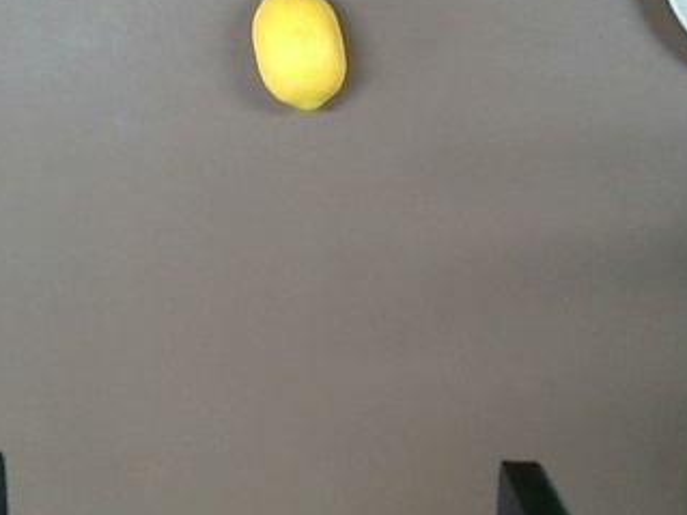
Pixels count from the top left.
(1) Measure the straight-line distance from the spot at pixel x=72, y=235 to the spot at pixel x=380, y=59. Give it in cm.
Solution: 27.1
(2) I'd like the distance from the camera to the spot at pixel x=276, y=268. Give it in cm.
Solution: 64.6
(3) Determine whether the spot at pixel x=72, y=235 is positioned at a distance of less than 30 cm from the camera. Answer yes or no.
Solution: No
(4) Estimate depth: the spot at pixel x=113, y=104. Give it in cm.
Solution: 61.4
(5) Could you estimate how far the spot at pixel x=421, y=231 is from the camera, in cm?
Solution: 64.2
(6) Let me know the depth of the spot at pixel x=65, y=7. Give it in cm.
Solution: 59.6
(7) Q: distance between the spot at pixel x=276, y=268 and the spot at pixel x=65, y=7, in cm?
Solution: 25.1
